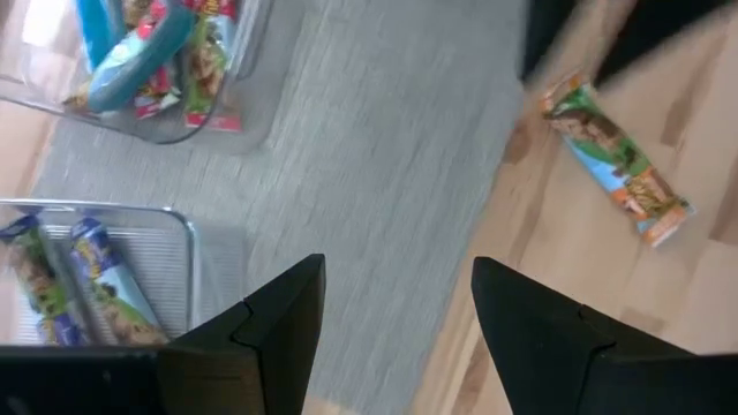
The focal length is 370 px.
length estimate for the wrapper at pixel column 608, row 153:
5.5 inches
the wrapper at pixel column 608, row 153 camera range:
10.7 inches
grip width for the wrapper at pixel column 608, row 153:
1.4 inches
